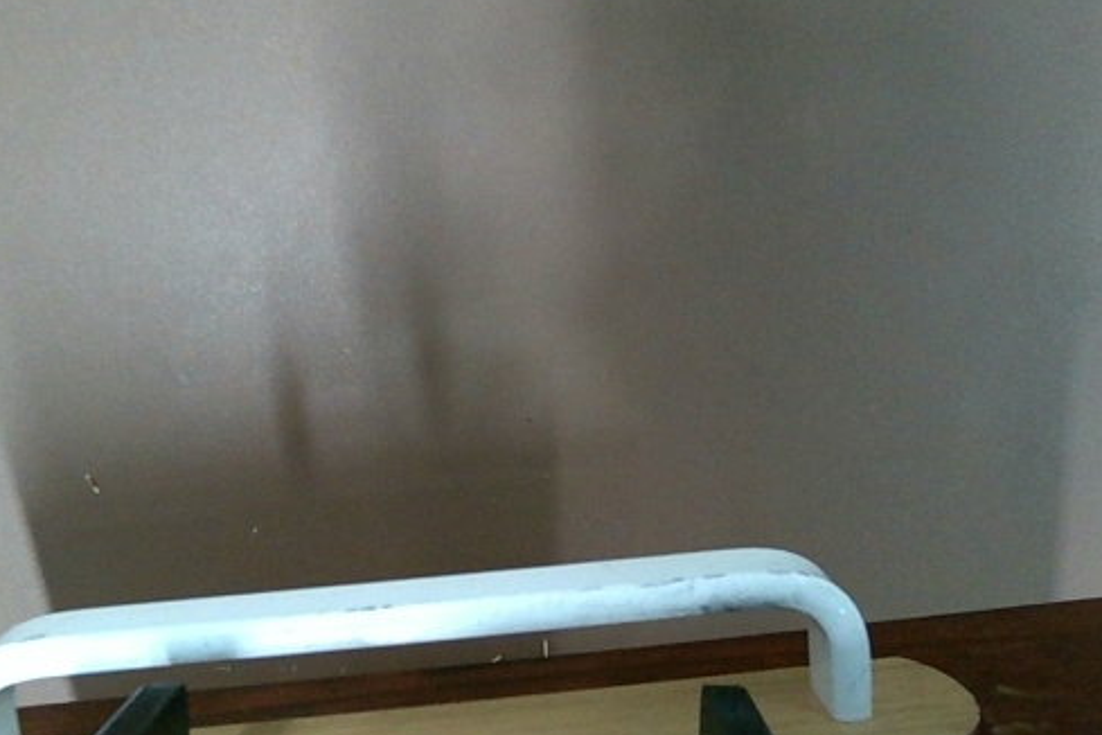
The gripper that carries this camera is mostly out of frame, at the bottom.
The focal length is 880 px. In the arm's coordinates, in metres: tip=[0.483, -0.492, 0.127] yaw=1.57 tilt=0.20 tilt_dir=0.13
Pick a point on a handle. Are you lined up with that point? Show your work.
Handle: at (409, 618)
Going straight down, the gripper lands at: (460, 453)
Gap right in the image ≈ -0.006 m
Gap up in the image ≈ 0.023 m, ignoring height (the point only appears below the landing spot because of the viewpoint)
Image right, in the arm's axes = (cos(yaw), sin(yaw)) = (cos(1.57), sin(1.57)) = (0.001, 1.000)
Image up, in the arm's axes = (-sin(yaw), cos(yaw)) = (-1.000, 0.001)
Move = gap right * image right + gap up * image up = -0.006 * (0.001, 1.000) + 0.023 * (-1.000, 0.001) = (-0.023, -0.006) m
Target = tip + move = (0.483, -0.492) + (-0.023, -0.006) = (0.460, -0.498) m
Distance to move = sqrt((-0.023)^2 + (-0.006)^2) = 0.024 m
Lined up (within 0.02 m)? 0.024 >= 0.02, so no
